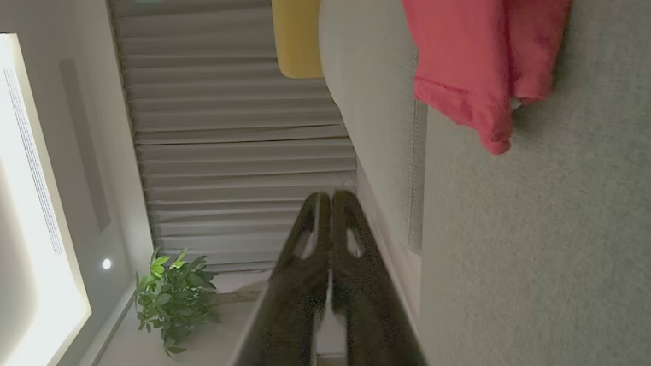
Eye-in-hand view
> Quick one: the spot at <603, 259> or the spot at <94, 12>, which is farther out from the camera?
the spot at <94, 12>
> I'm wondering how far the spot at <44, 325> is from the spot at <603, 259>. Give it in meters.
approx. 3.98 m
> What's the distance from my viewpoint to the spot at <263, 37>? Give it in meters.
approx. 3.55 m
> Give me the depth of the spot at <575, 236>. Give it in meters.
approx. 0.17 m
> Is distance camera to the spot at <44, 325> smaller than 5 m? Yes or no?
yes
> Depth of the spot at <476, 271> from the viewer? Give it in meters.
approx. 0.27 m
